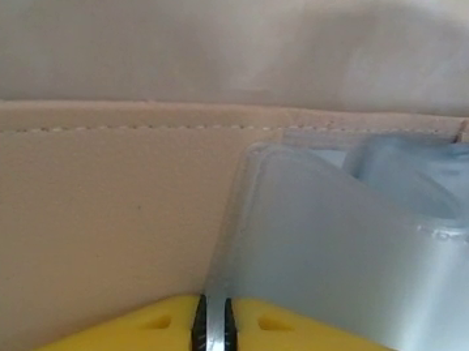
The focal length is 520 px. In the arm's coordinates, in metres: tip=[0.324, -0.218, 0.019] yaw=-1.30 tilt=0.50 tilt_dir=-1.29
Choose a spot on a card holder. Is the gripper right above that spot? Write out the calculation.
Card holder: at (39, 261)
Spot straight below the gripper: (214, 317)
Error right in the picture ≈ -0.028 m
Error up in the picture ≈ 0.022 m
Picture right, in the arm's axes = (cos(yaw), sin(yaw)) = (cos(-1.30), sin(-1.30)) = (0.267, -0.964)
Picture up, in the arm's axes = (-sin(yaw), cos(yaw)) = (0.964, 0.267)
Move = error right * picture right + error up * picture up = -0.028 * (0.267, -0.964) + 0.022 * (0.964, 0.267) = (0.014, 0.033) m
Target = tip + move = (0.324, -0.218) + (0.014, 0.033) = (0.338, -0.185) m
Distance to move = sqrt(0.014^2 + 0.033^2) = 0.036 m
Lined up (within 0.02 m)? 0.036 >= 0.02, so no
